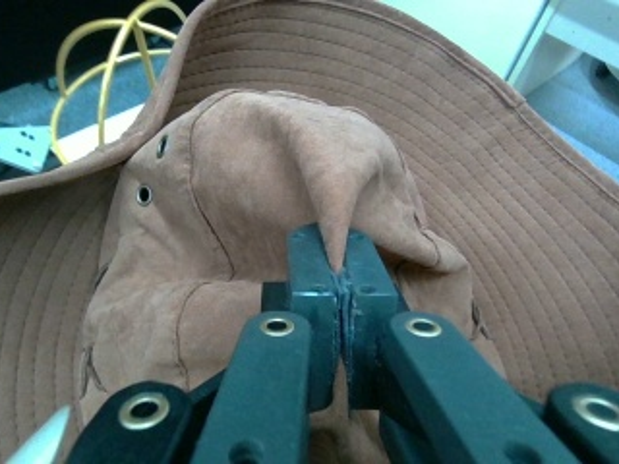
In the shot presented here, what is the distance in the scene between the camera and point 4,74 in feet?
3.92

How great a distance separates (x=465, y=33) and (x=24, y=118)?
1487 mm

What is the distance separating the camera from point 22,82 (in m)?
1.25

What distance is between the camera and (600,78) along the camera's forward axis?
1.77 meters

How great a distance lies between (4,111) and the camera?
128.8 centimetres

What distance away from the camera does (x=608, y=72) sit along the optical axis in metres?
1.77

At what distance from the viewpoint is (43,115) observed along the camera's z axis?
1.34m

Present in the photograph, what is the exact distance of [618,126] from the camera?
1597mm

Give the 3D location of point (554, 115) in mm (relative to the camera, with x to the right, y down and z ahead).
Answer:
(908, -436, 1603)

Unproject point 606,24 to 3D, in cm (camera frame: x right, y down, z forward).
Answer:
(82.5, -58.0, 120.7)

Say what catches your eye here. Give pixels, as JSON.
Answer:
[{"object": "crown", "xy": [341, 254]}]

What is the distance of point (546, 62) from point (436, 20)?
1.454 feet

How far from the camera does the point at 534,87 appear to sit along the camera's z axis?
5.454 feet
